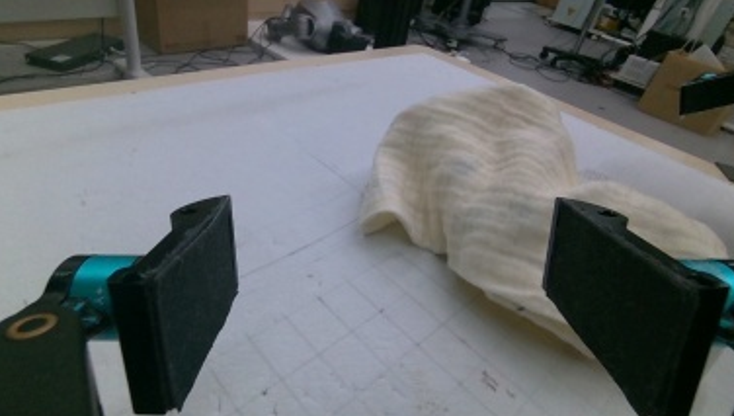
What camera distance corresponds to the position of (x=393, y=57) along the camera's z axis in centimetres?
54.9

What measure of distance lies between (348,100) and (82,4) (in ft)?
5.387

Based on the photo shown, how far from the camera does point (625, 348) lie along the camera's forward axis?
0.076 m

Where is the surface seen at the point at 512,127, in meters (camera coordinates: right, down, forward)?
(0.087, -0.048, 0.257)

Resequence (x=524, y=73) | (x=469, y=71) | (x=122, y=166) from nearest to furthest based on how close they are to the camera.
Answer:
(x=122, y=166)
(x=469, y=71)
(x=524, y=73)

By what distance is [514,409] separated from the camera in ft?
0.587

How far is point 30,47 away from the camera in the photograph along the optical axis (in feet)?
6.203

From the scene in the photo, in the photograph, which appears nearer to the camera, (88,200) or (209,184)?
(88,200)

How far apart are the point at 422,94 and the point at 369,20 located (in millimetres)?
2795

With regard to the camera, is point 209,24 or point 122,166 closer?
point 122,166

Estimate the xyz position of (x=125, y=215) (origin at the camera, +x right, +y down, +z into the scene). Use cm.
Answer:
(-13.3, 0.4, 22.7)

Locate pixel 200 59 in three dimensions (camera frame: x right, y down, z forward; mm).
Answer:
(-857, -762, 2124)

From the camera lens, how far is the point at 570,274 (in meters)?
0.093

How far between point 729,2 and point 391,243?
3.688 meters

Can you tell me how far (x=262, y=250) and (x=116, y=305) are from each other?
164 millimetres

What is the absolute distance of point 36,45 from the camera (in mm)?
1904

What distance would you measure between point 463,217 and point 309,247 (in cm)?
8.5

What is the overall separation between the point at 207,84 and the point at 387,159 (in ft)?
0.700

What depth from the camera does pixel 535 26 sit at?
4.214 m

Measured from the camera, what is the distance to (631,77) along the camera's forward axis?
115.87 inches

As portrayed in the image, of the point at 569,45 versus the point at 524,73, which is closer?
the point at 524,73

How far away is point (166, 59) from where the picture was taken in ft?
6.740

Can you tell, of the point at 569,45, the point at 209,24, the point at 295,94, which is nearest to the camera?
the point at 295,94
